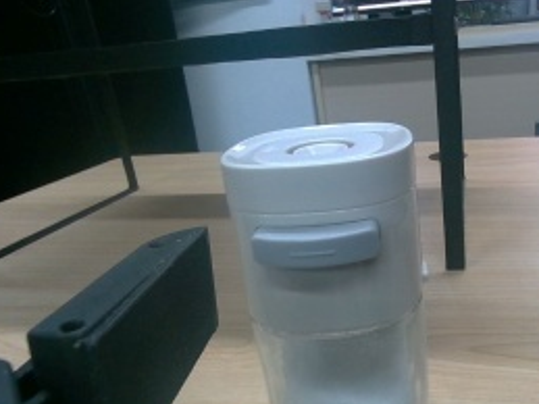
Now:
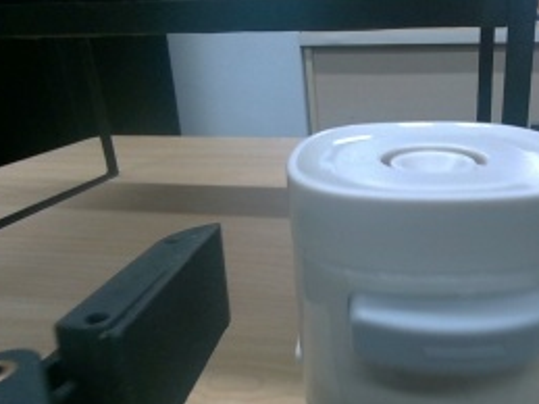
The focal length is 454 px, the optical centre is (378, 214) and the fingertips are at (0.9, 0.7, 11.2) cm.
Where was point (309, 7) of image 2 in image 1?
[280, 38]
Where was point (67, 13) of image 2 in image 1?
[88, 56]
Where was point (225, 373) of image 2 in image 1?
[223, 336]
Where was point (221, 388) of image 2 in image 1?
[219, 345]
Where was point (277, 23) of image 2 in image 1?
[259, 52]
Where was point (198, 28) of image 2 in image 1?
[197, 60]
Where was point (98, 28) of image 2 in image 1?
[115, 65]
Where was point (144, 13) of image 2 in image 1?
[151, 51]
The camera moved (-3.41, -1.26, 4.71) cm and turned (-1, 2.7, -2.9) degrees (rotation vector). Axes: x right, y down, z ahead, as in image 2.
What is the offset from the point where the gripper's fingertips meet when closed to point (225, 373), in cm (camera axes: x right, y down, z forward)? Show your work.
Match in image 1: (223, 336)
Lens distortion: small
With the camera's turn undone = (223, 336) rotated by (1, -2.7, 2.9) degrees = (194, 321)
Disparity in y = 321 - 373 = -52 px
Pixels from centre = 321 - 214 = 107 px
Depth = (focal length × move down - pixels from centre × move ahead) / disparity = (454 × (-1.26) - 107 × 4.71) / (-52) = (-572.04 - 503.97) / (-52) = -1076.01 / (-52) = 20.7 cm
Right of the camera = (x - centre x) × depth / focal length = (225 - 378) × 20.7 / 454 = -7.0 cm
Down from the camera = (y - centre y) × depth / focal length = (373 - 214) × 20.7 / 454 = 7.2 cm
From the fingertips = (right, down, depth) - fingertips = (-7.0, 7.2, 20.7) - (0.9, 0.7, 11.2) = (-7.9, 6.5, 9.5) cm
Between the fingers? no
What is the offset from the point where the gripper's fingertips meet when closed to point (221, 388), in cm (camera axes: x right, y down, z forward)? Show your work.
Match in image 1: (219, 345)
Lens distortion: small
With the camera's turn undone = (219, 345) rotated by (1, -2.7, 2.9) degrees = (189, 330)
Disparity in y = 330 - 388 = -58 px
Pixels from centre = 330 - 214 = 116 px
Depth = (focal length × move down - pixels from centre × move ahead) / disparity = (454 × (-1.26) - 116 × 4.71) / (-58) = (-572.04 - 546.36) / (-58) = -1118.4 / (-58) = 19.3 cm
Right of the camera = (x - centre x) × depth / focal length = (221 - 378) × 19.3 / 454 = -6.7 cm
Down from the camera = (y - centre y) × depth / focal length = (388 - 214) × 19.3 / 454 = 7.4 cm
From the fingertips = (right, down, depth) - fingertips = (-6.7, 7.4, 19.3) - (0.9, 0.7, 11.2) = (-7.6, 6.7, 8.1) cm
Between the fingers? no
